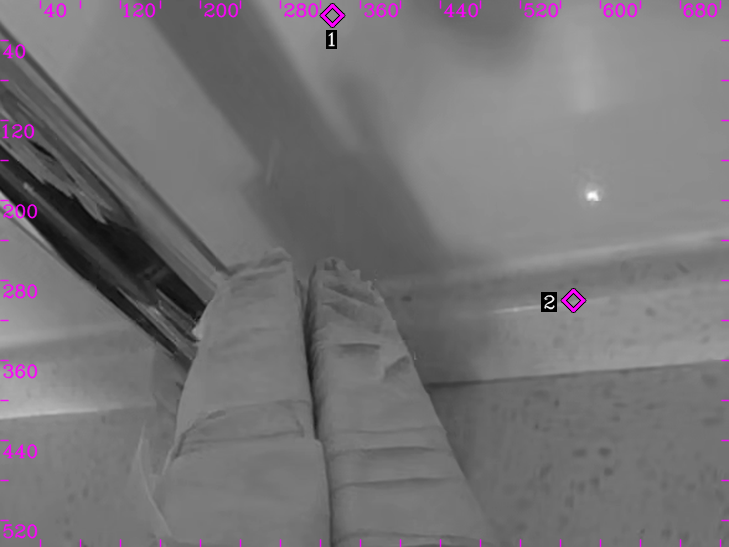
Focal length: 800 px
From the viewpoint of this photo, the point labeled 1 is 0.190 m away.
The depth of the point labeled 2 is 0.252 m.
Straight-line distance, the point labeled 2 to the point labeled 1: 0.115 m.
